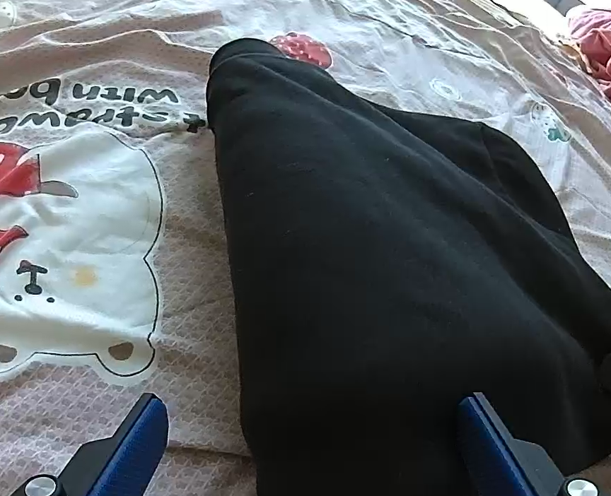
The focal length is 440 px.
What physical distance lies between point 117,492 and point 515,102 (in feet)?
1.696

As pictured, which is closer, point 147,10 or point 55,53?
point 55,53

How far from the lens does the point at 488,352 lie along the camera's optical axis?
0.390ft

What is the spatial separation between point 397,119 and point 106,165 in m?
0.164

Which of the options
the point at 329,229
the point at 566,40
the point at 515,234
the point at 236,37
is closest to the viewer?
the point at 329,229

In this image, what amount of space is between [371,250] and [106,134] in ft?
0.568

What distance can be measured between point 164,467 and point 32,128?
20.0cm

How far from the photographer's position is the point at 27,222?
0.571 ft

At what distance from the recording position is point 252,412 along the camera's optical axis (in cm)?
11.6

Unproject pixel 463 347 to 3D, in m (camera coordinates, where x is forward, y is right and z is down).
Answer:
(0.117, 0.045, 0.028)

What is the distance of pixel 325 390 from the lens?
10.6 centimetres

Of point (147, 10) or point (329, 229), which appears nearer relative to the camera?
point (329, 229)

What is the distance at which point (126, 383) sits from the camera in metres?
0.144

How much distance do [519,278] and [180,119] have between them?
0.671ft

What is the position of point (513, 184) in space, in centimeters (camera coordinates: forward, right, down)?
(23.0, 12.0, -3.9)

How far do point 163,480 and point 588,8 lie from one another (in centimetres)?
142.2

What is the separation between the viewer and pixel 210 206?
213mm

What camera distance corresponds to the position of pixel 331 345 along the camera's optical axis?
4.47 inches

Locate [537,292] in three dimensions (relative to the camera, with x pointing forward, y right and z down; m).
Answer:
(0.161, 0.095, 0.017)

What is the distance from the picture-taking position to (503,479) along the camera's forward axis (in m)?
0.075

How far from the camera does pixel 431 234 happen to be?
15.1 centimetres

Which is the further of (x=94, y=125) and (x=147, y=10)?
(x=147, y=10)

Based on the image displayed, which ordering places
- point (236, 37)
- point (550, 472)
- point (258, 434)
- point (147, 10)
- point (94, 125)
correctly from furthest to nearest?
1. point (236, 37)
2. point (147, 10)
3. point (94, 125)
4. point (258, 434)
5. point (550, 472)
